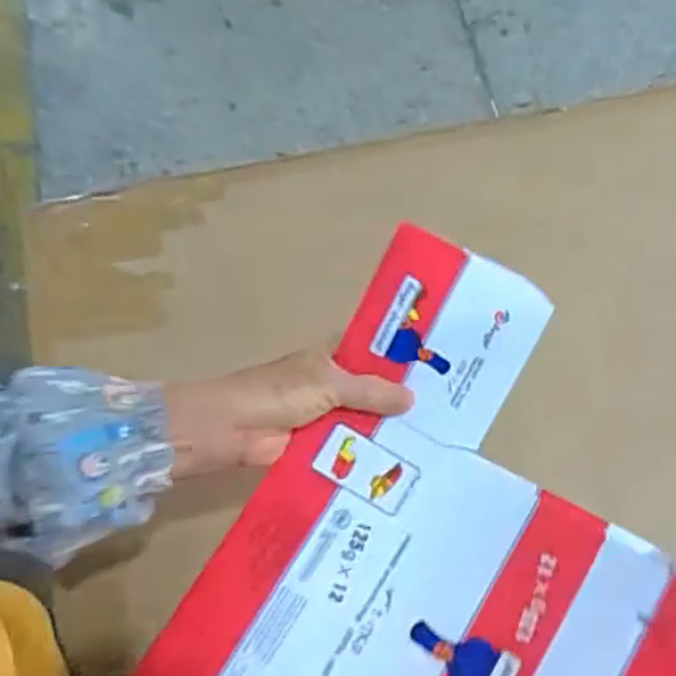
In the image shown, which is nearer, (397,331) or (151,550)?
(397,331)

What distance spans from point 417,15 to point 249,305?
123.5cm

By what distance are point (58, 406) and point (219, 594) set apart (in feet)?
0.473

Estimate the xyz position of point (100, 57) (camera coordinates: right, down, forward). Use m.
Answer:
(-0.495, -0.611, 1.869)

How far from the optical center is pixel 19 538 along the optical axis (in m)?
0.519

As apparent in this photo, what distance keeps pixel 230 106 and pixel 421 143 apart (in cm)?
105.6

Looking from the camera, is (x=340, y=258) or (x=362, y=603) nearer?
(x=362, y=603)

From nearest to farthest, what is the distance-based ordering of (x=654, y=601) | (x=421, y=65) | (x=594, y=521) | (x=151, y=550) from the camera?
1. (x=654, y=601)
2. (x=594, y=521)
3. (x=151, y=550)
4. (x=421, y=65)

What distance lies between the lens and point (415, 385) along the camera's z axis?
480mm

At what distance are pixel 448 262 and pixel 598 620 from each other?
0.234 metres

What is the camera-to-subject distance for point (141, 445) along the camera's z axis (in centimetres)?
45.3

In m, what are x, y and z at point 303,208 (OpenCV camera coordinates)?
(-0.025, -0.119, 0.741)

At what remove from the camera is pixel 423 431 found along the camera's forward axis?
0.475 meters

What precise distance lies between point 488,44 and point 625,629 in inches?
65.10

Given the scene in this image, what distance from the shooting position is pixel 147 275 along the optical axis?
0.744m

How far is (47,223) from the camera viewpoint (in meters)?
0.786

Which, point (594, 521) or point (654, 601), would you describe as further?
point (594, 521)

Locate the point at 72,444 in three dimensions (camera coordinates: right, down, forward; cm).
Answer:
(-13.5, 5.9, 43.2)

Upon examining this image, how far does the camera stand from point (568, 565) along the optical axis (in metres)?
0.403

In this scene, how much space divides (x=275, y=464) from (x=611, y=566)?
21.7 cm

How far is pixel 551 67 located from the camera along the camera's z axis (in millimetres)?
1790

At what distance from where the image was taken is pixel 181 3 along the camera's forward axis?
1.794m

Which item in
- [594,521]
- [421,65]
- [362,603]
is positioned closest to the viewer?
[594,521]
